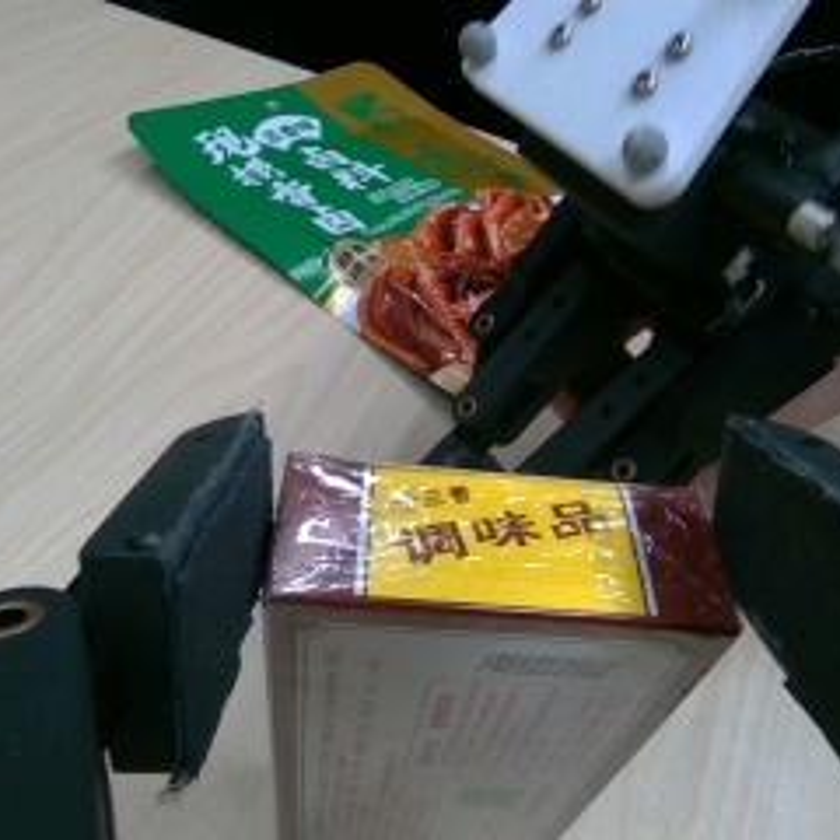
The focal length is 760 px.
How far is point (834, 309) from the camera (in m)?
0.150
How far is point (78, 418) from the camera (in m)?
0.256
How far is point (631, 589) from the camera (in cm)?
8.4
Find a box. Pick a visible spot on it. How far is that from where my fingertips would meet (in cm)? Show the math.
Where the fingertips would meet: pixel (492, 470), depth ≈ 11.4 cm
Box: pixel (502, 610), depth ≈ 8.1 cm
Forward = object depth - fingertip depth = 8.1 - 11.4 = -3.3 cm
Right of the fingertips ≈ -0.2 cm
Down from the fingertips ≈ 1.3 cm
Distance = √(forward² + right² + down²) = √((-3.3)² + (-0.2)² + 1.3²) = 3.6 cm
